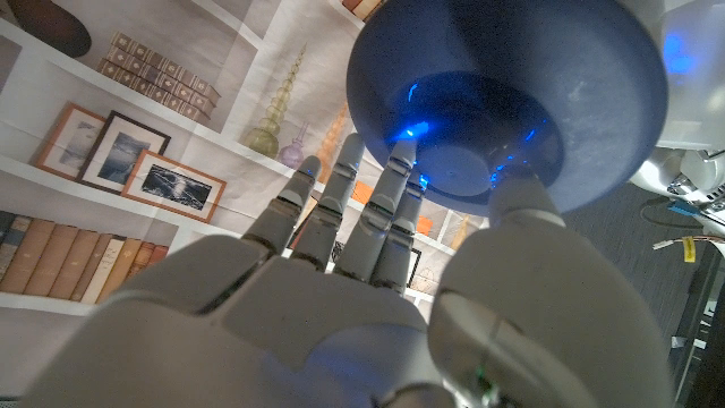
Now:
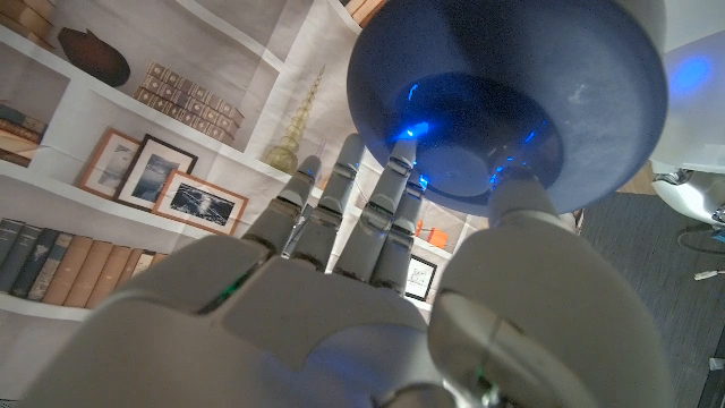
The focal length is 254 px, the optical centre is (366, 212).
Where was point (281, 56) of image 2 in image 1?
[259, 32]
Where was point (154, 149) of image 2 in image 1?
[121, 127]
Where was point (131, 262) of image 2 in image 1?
[100, 247]
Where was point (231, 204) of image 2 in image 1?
[208, 188]
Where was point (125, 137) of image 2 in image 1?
[88, 113]
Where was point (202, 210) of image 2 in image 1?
[176, 193]
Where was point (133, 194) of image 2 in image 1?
[99, 175]
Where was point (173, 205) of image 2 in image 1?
[145, 188]
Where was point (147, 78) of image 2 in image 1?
[112, 50]
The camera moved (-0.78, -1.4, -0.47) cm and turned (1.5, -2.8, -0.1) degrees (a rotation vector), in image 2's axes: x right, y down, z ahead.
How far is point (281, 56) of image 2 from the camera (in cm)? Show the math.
Same point in image 1: (259, 32)
Lens distortion: small, but non-square pixels can throw off triangulation
Depth by eye ≈ 44.8 cm
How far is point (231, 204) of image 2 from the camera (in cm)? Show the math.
Same point in image 1: (208, 188)
Lens distortion: small
Without the rotation = (208, 188) rotated by (-1.5, 2.8, 0.1) degrees = (225, 195)
Disparity in y = 195 − 204 = -9 px, too small to triangulate
Depth by eye ≈ 44.7 cm
